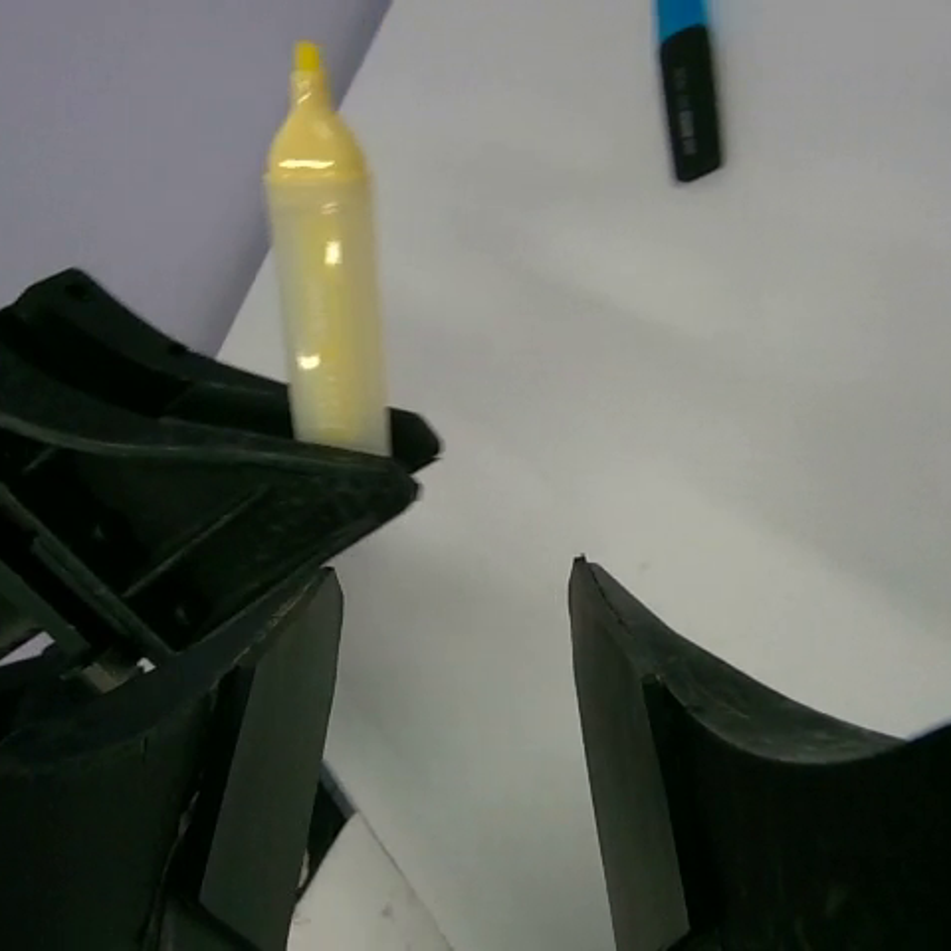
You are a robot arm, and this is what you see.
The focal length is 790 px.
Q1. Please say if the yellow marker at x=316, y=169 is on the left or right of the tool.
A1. Left

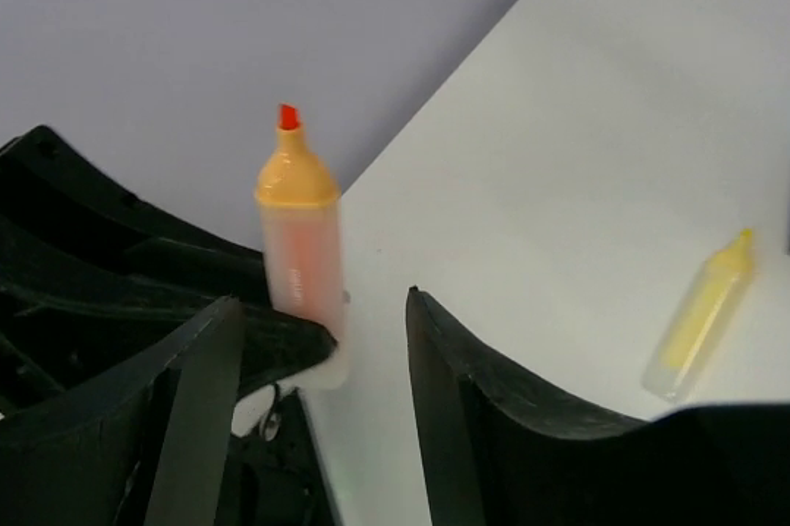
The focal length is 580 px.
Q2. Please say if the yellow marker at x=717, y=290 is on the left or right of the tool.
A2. Right

